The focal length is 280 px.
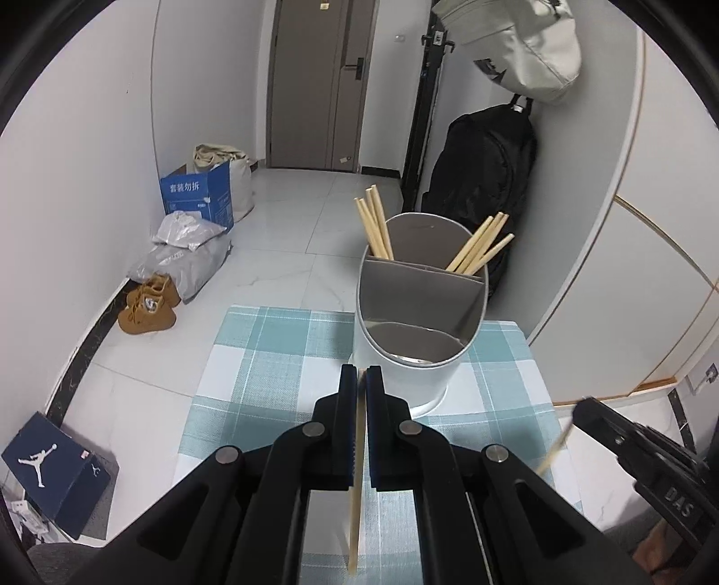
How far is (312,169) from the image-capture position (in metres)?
2.272

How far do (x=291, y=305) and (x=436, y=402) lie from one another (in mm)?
774

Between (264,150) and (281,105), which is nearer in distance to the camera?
(281,105)

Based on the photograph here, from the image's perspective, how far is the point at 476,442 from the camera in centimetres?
25.4

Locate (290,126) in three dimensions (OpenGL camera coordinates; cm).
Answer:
(-59.1, 156.9, -198.5)

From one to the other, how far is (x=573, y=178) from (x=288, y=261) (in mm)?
1080

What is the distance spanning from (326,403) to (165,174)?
1.443 metres

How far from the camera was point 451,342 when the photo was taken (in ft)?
0.694

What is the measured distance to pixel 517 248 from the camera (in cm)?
47.3

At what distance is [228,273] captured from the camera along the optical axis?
1.065 meters

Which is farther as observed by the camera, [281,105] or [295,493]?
[281,105]

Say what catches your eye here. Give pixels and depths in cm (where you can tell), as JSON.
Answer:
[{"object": "holder", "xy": [416, 324]}, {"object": "checked tabletop", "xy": [270, 360], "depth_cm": 30.8}, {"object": "chopstick", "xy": [356, 486]}]

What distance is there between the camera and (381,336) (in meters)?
0.217

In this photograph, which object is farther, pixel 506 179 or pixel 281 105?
pixel 281 105

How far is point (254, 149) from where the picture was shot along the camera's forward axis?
2.022 metres

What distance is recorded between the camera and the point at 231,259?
1.138 m

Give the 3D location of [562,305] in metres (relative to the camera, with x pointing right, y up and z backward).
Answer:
(0.330, 0.004, -0.362)

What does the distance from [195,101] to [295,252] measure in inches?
42.44
